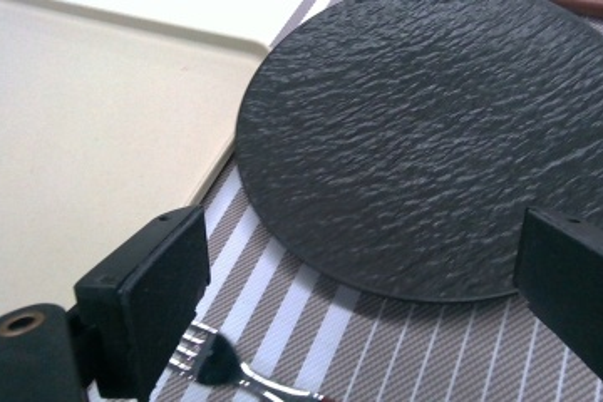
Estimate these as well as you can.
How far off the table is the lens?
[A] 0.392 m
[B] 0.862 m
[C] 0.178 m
C
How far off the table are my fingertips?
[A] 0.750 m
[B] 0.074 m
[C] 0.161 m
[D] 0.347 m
B
